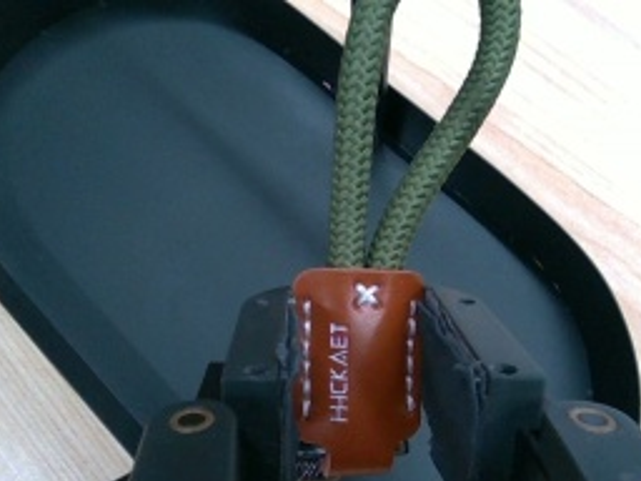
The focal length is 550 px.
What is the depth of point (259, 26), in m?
0.238
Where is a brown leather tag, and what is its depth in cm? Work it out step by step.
Pixel: (354, 394)
Endpoints: (358, 271), (358, 472)
Size in the image = 472 − 271 = 201 px
Actual size ≈ 3.6 cm
Depth = focal length × actual size ÷ size in the image = 550 × 3.6 ÷ 201 = 9.9 cm
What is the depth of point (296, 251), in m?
0.215
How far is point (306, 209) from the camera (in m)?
0.220
